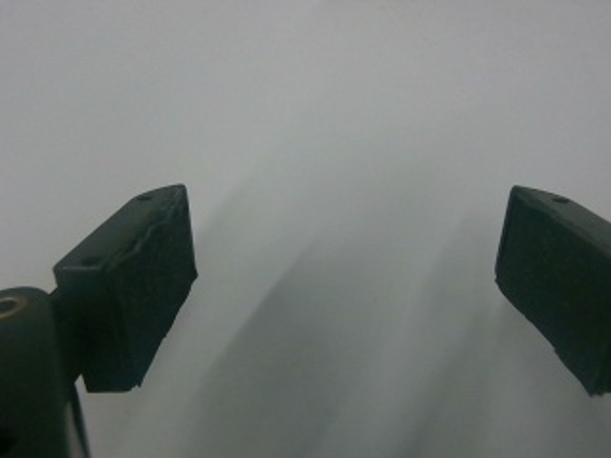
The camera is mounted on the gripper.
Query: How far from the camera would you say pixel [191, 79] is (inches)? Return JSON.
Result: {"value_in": 6.8}
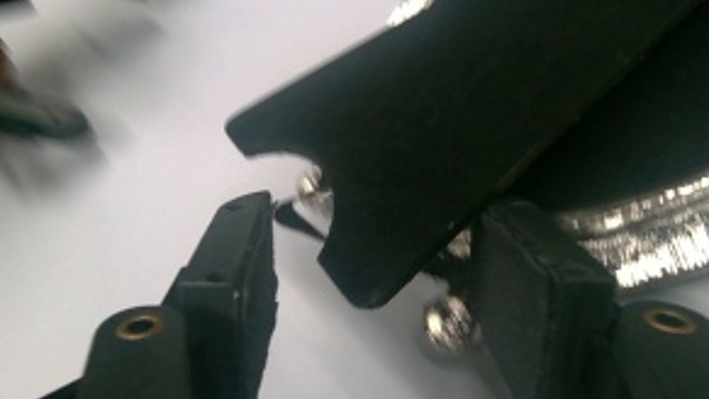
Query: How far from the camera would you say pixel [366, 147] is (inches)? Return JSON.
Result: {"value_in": 4.2}
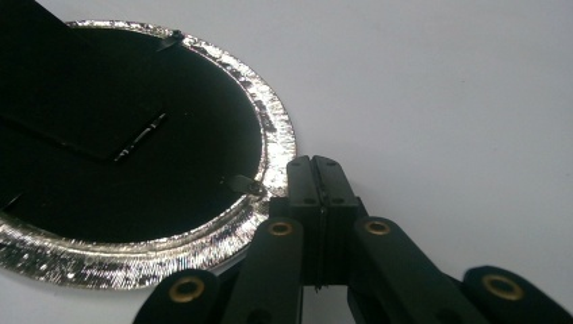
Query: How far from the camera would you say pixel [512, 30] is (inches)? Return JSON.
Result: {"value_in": 7.2}
